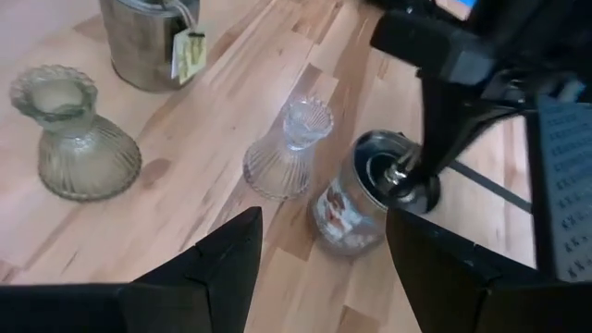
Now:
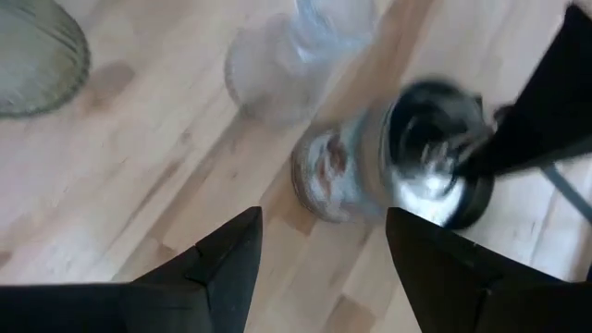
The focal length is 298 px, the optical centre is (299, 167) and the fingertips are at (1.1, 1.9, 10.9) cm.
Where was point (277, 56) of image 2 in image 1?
[279, 155]
